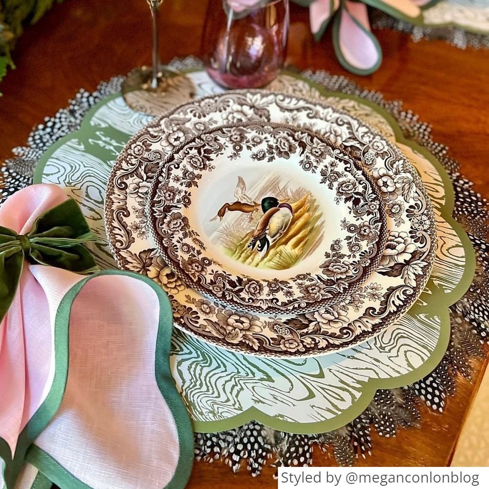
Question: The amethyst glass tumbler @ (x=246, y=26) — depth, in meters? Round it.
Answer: 0.86

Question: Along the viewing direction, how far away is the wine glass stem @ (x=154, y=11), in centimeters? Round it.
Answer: 84

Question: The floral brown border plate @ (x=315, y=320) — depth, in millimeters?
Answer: 704

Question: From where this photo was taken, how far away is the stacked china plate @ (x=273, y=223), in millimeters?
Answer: 771

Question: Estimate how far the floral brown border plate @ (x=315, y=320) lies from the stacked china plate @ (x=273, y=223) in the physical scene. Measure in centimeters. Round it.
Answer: 10

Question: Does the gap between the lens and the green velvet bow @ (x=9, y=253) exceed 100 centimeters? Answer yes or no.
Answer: no

